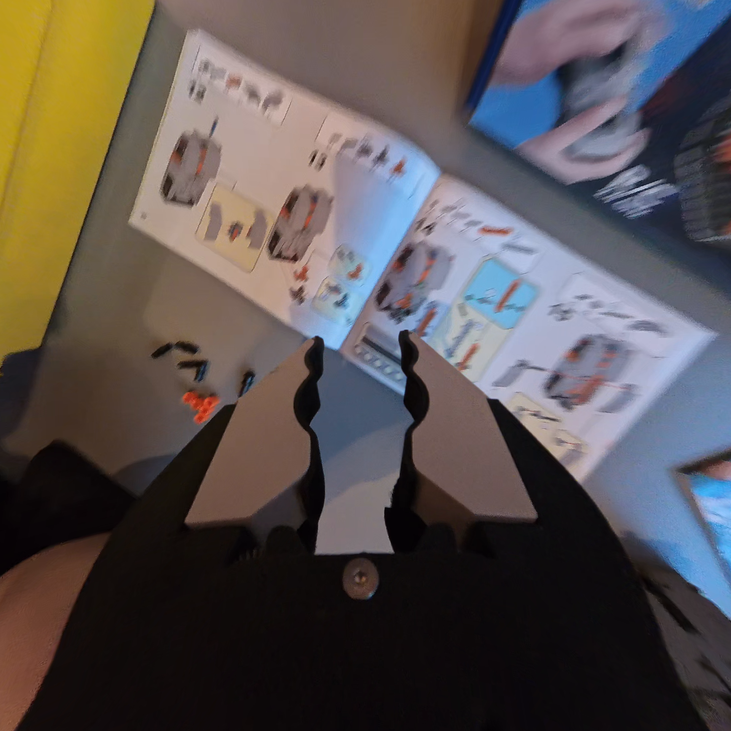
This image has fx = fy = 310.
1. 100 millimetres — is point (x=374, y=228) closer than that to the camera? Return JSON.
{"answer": false}
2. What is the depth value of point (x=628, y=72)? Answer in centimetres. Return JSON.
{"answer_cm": 11.2}
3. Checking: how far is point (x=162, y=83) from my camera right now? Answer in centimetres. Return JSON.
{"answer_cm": 20.3}
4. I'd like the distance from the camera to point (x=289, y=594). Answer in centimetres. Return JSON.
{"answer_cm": 4.8}
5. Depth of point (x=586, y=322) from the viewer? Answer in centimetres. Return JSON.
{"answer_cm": 18.6}
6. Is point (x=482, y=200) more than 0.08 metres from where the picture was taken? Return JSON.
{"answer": true}
